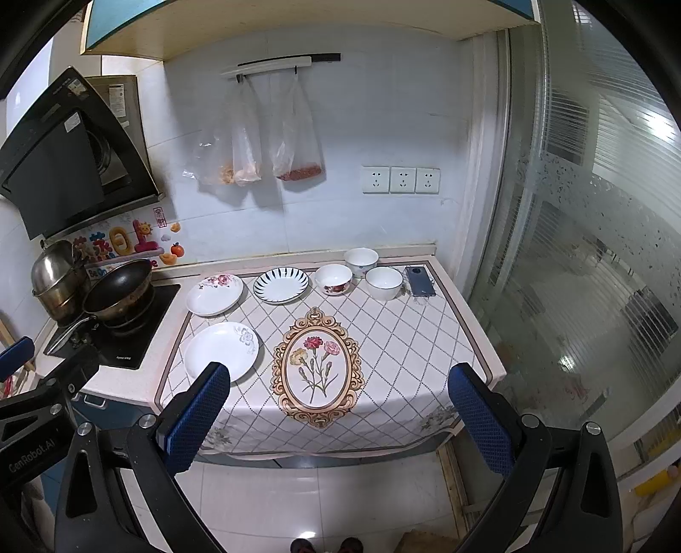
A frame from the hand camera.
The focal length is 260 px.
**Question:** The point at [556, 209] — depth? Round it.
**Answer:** 44 centimeters

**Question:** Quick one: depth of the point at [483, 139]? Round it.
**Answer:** 57 centimeters

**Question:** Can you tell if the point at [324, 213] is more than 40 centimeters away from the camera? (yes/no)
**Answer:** Yes

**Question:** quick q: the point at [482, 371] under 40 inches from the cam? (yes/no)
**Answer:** Yes

